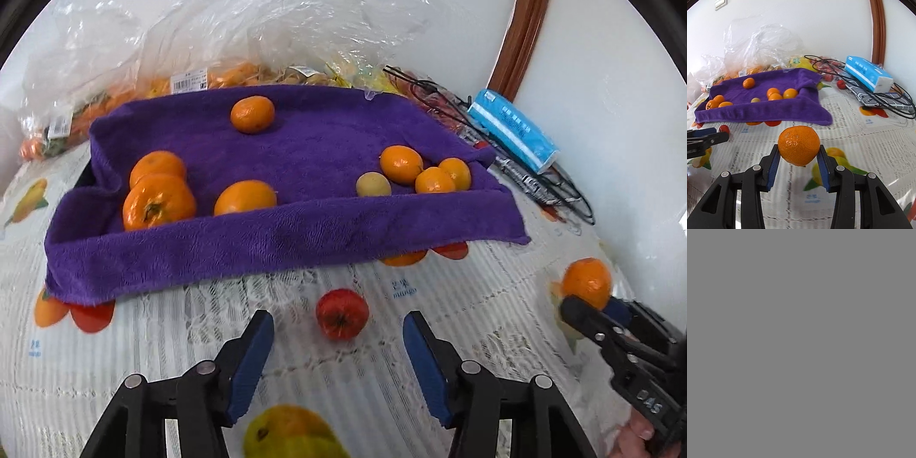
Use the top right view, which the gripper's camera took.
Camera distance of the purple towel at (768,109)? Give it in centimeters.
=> 19.6 cm
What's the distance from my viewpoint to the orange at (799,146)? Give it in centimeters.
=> 9.1 cm
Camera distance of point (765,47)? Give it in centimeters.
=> 32.1 cm
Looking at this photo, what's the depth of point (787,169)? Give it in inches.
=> 5.2 in
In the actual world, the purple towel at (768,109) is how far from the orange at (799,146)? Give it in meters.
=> 0.126 m
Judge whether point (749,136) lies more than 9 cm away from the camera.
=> yes
